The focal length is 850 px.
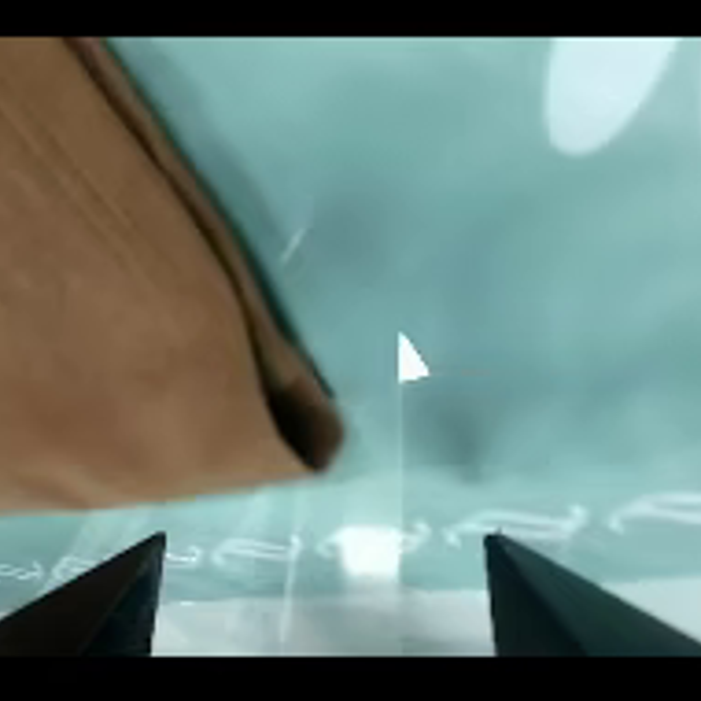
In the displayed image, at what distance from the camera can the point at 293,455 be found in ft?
0.65

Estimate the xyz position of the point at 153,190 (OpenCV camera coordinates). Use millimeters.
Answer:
(-38, -31, 162)

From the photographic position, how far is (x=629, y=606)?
0.495ft

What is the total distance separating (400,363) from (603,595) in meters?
0.06

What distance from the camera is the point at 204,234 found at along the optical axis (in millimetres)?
167

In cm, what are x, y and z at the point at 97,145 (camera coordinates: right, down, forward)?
(-4.7, -3.8, 15.8)

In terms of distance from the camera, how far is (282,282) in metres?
0.17

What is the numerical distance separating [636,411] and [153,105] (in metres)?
0.11

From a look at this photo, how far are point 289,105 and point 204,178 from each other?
0.98 inches

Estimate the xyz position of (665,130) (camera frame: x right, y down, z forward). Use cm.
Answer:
(4.7, -3.3, 13.0)

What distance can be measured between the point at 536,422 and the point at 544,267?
0.130 ft

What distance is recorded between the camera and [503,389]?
174mm

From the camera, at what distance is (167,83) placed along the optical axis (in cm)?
14.9

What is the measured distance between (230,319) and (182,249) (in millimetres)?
18

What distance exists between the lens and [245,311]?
0.580ft

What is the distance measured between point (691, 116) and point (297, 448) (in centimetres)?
11.3

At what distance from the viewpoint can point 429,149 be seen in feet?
0.47

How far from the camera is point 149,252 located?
168 mm

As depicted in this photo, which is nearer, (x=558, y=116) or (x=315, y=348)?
(x=558, y=116)
